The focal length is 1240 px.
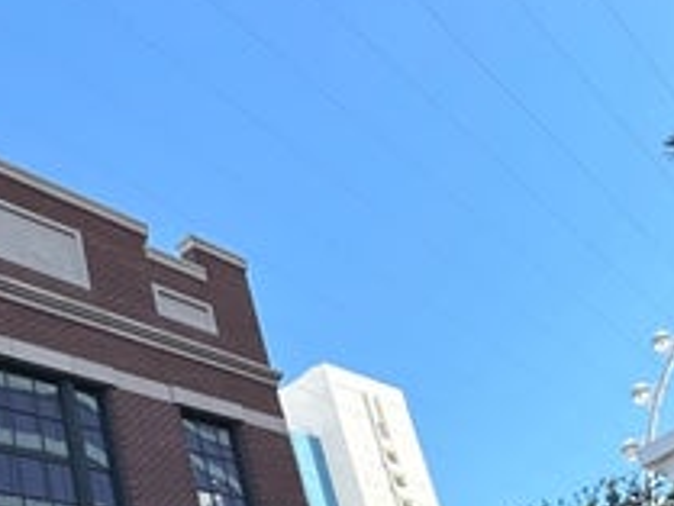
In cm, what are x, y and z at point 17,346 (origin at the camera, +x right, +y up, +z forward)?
(-427, -129, 1875)

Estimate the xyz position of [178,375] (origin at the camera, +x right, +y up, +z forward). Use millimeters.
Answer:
(-2459, -2005, 21554)

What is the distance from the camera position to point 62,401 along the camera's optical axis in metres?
19.1

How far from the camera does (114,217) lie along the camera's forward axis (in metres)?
22.8

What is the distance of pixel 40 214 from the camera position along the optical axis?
70.0 ft

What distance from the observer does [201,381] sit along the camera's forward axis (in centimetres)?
2203

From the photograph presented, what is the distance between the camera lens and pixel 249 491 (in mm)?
21763

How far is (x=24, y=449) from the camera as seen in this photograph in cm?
1791

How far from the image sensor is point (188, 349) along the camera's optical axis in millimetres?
21939

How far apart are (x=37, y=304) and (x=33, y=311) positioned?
0.10m

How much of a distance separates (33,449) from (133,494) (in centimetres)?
160

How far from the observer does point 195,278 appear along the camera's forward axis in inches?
941

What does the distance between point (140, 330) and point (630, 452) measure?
42980 mm

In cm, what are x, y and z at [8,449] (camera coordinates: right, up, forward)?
(-414, -257, 1770)

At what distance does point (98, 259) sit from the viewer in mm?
21872
